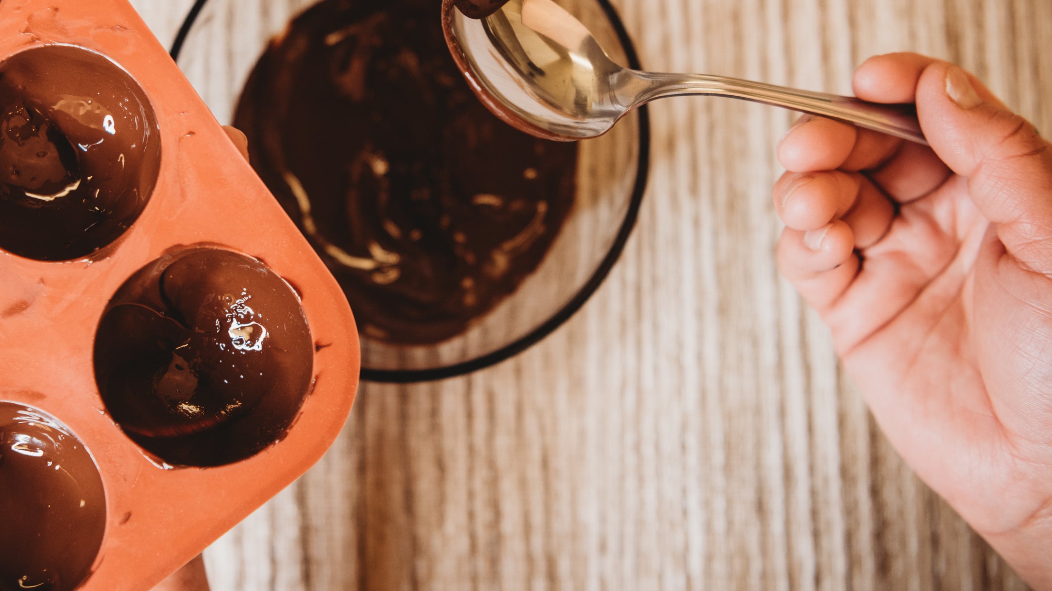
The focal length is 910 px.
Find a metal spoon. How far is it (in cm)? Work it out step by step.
Pixel: (583, 78)
Endpoints: (450, 39), (924, 138)
Apparent size = sqrt((924 - 450)^2 + (138 - 39)^2) = 484 px
True size: about 15.1 cm
Distance from the camera = focal length * true size / apparent size = 910 * 15.1 / 484 = 28.4 cm
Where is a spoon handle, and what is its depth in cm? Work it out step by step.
Pixel: (789, 101)
Endpoints: (628, 72), (918, 124)
Apparent size = sqrt((918 - 628)^2 + (124 - 72)^2) = 295 px
True size: about 9.0 cm
Distance from the camera = focal length * true size / apparent size = 910 * 9.0 / 295 = 27.8 cm
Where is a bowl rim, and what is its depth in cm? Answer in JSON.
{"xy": [619, 36], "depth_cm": 29.8}
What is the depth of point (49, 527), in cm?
26.1
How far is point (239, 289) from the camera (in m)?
0.266
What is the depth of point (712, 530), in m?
0.348
